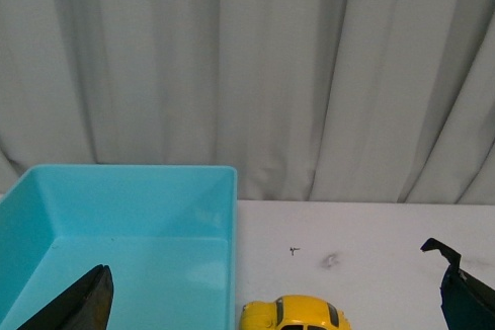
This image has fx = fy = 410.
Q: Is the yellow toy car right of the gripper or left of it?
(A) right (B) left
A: A
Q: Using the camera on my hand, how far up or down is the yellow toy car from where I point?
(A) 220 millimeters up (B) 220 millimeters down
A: B
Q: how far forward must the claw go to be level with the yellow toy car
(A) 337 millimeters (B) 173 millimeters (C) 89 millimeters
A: B
